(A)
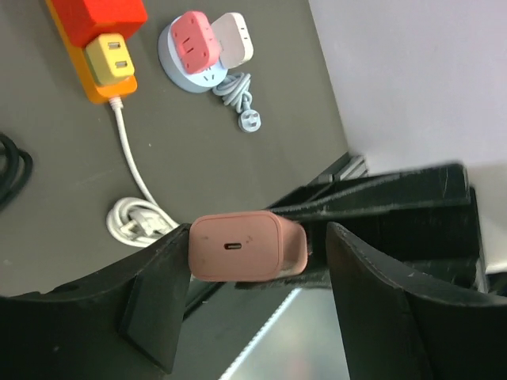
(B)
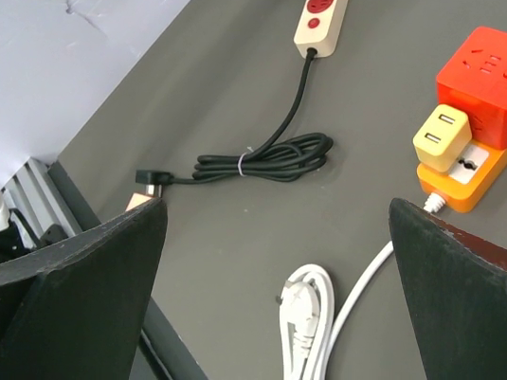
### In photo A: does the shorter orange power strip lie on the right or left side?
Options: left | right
left

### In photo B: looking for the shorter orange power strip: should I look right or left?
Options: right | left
right

